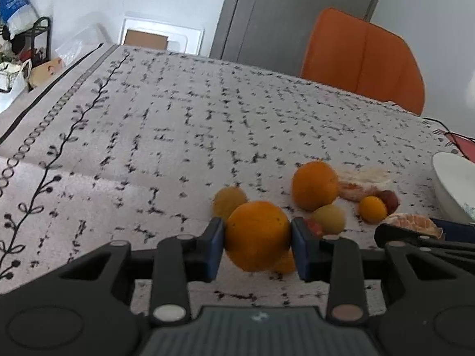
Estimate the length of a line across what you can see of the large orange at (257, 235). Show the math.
Real size ≈ 3.3 cm
Edge pixels: (257, 201), (257, 271)
Apparent size = 271 - 201 = 70 px
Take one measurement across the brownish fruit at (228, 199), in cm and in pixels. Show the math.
Real size ≈ 2.6 cm
Edge pixels: (212, 214), (240, 189)
Apparent size = √((240 - 212)² + (214 - 189)²) = 38 px
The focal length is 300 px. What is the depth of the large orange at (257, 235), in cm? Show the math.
Distance from the camera = focal length · real size / apparent size = 300 · 3.3 / 70 = 14.1 cm
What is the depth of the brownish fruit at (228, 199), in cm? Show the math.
Distance from the camera = focal length · real size / apparent size = 300 · 2.6 / 38 = 20.5 cm
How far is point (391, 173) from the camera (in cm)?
35.0
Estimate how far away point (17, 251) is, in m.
0.128
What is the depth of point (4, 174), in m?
0.165
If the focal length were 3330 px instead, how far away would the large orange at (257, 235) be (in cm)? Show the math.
Distance from the camera = focal length · real size / apparent size = 3330 · 3.3 / 70 = 157.0 cm
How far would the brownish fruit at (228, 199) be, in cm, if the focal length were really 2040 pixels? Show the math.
Distance from the camera = focal length · real size / apparent size = 2040 · 2.6 / 38 = 139.6 cm
